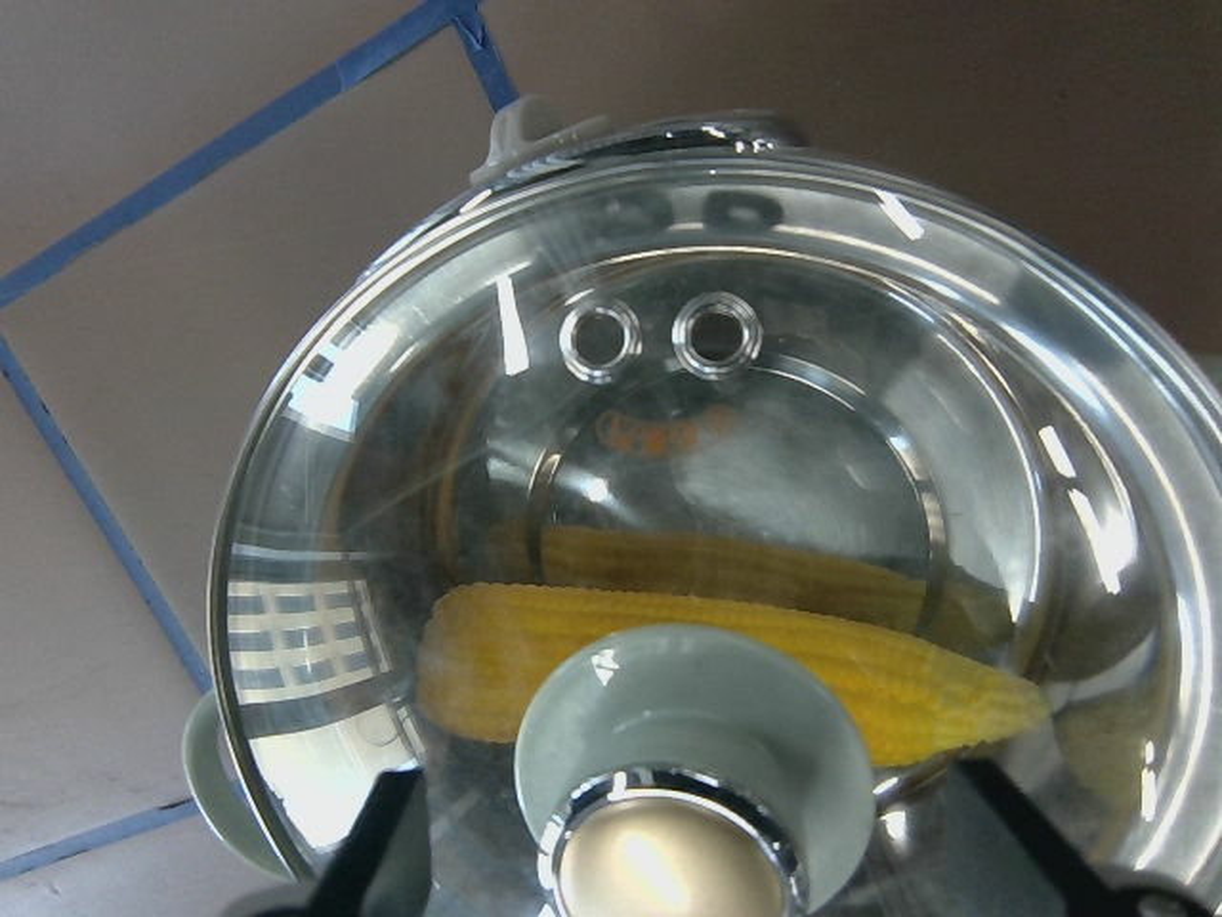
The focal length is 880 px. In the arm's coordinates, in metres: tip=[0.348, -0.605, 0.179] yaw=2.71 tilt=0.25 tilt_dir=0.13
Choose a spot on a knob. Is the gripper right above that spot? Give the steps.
Knob: at (671, 849)
Spot straight below the gripper: (682, 784)
Offset right in the picture ≈ 0.003 m
Offset up in the picture ≈ 0.008 m (measured in the arm's xy plane; from this camera angle, the point appears below the landing spot)
Picture right, in the arm's axes = (cos(yaw), sin(yaw)) = (cos(2.71), sin(2.71)) = (-0.908, 0.418)
Picture up, in the arm's axes = (-sin(yaw), cos(yaw)) = (-0.418, -0.908)
Move = offset right × picture right + offset up × picture up = 0.003 × (-0.908, 0.418) + 0.008 × (-0.418, -0.908) = (-0.006, -0.006) m
Target = tip + move = (0.348, -0.605) + (-0.006, -0.006) = (0.342, -0.611) m
Length of the move = √((-0.006)² + (-0.006)²) = 0.008 m
Lined up (within 0.02 m)? 0.008 < 0.02, so yes
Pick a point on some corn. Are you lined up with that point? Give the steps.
Corn: at (863, 675)
Spot straight below the gripper: (682, 784)
Offset right in the picture ≈ 0.037 m
Offset up in the picture ≈ -0.019 m (measured in the arm's xy plane; from this camera angle, the point appears above the landing spot)
Picture right, in the arm's axes = (cos(yaw), sin(yaw)) = (cos(2.71), sin(2.71)) = (-0.908, 0.418)
Picture up, in the arm's axes = (-sin(yaw), cos(yaw)) = (-0.418, -0.908)
Move = offset right × picture right + offset up × picture up = 0.037 × (-0.908, 0.418) + (-0.019) × (-0.418, -0.908) = (-0.026, 0.033) m
Target = tip + move = (0.348, -0.605) + (-0.026, 0.033) = (0.322, -0.572) m
Length of the move = √((-0.026)² + 0.033²) = 0.042 m
Lined up (within 0.02 m)? 0.042 ≥ 0.02, so no
